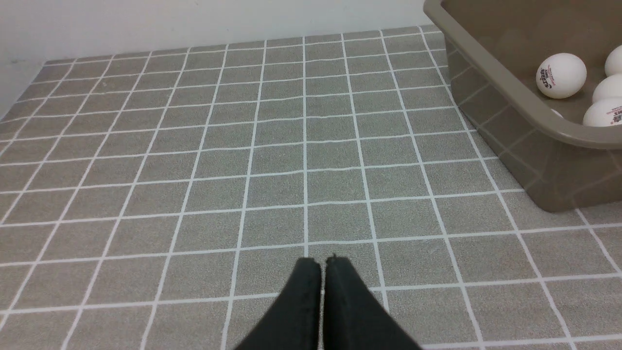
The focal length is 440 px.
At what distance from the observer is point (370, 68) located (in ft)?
1.57

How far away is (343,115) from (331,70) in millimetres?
90

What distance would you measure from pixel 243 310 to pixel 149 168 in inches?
6.74

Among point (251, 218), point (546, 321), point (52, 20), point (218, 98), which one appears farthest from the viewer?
point (52, 20)

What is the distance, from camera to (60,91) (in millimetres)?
488

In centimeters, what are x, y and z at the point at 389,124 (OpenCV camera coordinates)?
(6.9, -5.1, 39.8)

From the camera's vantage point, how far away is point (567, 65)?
377 millimetres

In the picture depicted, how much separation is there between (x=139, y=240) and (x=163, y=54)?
309 mm

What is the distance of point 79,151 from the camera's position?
40.1 cm

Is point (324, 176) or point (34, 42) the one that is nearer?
point (324, 176)

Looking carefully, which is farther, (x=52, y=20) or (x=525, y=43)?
(x=52, y=20)

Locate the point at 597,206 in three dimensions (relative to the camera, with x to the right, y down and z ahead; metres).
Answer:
(0.197, 0.018, 0.305)

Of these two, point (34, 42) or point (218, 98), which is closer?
point (218, 98)

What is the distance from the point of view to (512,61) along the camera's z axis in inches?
16.10

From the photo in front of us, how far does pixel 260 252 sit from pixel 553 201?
0.650ft

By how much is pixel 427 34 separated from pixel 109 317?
0.45m

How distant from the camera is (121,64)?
1.731 feet

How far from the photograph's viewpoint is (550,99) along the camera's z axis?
400 mm

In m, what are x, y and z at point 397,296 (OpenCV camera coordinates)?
(0.050, 0.069, 0.264)

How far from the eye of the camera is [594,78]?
1.356 ft

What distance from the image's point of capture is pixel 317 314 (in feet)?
0.30

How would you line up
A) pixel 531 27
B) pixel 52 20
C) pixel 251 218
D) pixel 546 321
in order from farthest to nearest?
1. pixel 52 20
2. pixel 531 27
3. pixel 251 218
4. pixel 546 321

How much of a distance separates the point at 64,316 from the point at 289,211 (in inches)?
6.18
